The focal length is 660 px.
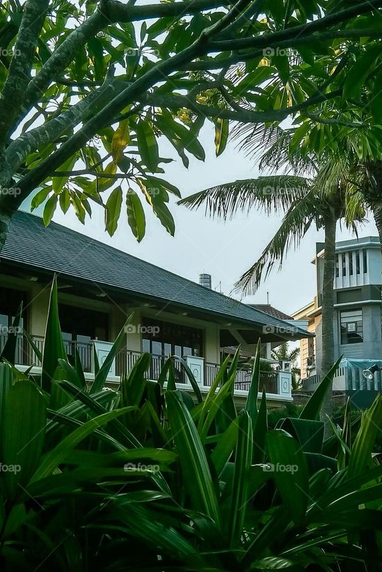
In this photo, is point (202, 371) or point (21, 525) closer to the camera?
point (21, 525)

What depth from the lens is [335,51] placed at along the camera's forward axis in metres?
2.55

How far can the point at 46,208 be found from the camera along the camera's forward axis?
2880 mm

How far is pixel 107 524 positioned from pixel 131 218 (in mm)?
2019

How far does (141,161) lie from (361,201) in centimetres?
1048

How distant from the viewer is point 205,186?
1424 cm

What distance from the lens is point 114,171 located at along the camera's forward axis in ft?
9.41

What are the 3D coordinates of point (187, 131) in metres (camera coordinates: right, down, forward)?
(-0.01, -0.57, 2.47)

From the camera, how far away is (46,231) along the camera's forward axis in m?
11.6

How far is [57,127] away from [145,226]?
53 centimetres

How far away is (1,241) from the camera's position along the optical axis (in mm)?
1955

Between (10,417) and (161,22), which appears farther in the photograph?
(161,22)

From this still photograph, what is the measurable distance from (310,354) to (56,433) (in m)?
24.1

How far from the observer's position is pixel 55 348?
107 centimetres

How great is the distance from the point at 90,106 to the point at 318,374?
13.3m

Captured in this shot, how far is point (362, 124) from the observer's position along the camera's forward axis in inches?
85.8

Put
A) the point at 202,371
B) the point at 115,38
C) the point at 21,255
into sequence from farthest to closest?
the point at 202,371 > the point at 21,255 > the point at 115,38

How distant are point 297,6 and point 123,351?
8.77 m

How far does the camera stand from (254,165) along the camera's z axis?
14.3 meters

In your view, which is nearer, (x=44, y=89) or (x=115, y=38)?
(x=44, y=89)

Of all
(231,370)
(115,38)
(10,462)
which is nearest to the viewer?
(10,462)

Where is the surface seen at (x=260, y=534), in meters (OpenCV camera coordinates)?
(0.07, 0.26, 0.69)

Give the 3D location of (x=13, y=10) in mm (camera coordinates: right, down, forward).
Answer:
(-700, -1093, 2677)
